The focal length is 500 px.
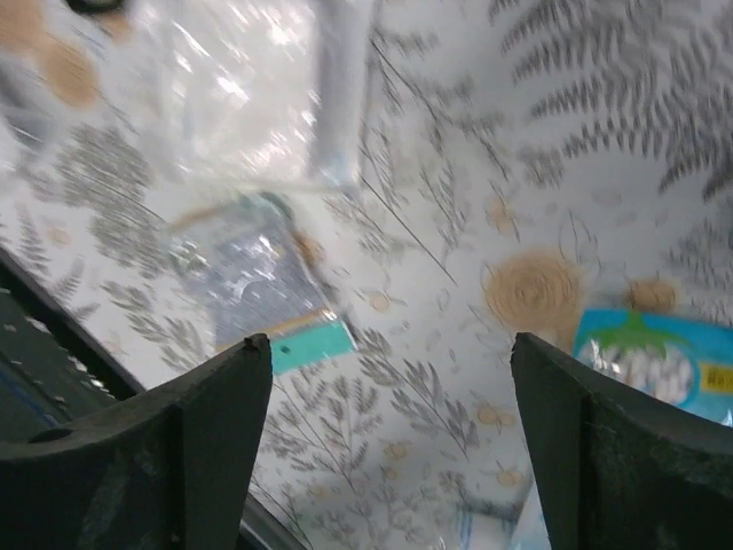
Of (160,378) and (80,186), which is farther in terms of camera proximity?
(160,378)

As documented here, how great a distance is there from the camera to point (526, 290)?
24.1 cm

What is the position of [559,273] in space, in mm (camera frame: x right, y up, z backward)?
(93, 1, -234)

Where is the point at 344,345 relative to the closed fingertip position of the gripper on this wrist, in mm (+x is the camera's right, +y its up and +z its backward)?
(-20, -19, -124)

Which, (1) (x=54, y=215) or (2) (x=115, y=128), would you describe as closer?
(2) (x=115, y=128)

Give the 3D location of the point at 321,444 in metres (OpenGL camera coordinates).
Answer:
(-0.028, -0.106, -0.310)

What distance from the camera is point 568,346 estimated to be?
248 millimetres

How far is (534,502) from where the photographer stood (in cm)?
28.6

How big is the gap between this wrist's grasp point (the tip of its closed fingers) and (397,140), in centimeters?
11.4

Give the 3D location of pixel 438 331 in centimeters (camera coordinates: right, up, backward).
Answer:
(3.8, -3.0, -26.1)

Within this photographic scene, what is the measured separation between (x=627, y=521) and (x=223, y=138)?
9.07 inches

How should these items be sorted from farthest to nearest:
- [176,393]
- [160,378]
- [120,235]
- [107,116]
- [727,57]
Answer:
[160,378] > [120,235] > [107,116] > [727,57] > [176,393]

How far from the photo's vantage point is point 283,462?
324mm

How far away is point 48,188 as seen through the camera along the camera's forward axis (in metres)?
0.281

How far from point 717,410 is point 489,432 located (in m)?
0.114

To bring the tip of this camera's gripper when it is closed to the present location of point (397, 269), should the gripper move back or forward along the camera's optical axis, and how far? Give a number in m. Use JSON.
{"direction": "forward", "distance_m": 0.104}

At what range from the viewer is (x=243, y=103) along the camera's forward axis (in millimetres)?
237

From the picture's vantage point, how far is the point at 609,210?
0.714 feet

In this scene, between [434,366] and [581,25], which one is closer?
[581,25]

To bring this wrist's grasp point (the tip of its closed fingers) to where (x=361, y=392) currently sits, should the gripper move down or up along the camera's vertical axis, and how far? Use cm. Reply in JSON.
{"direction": "down", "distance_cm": 4.8}

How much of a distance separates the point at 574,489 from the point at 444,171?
0.530 feet

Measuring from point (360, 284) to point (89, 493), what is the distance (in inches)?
7.96

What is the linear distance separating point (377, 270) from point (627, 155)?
0.417ft

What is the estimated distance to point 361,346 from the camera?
27.6cm

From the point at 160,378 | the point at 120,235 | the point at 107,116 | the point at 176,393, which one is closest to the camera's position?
the point at 176,393

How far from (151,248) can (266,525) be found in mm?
208

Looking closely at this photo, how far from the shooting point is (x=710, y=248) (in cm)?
21.4
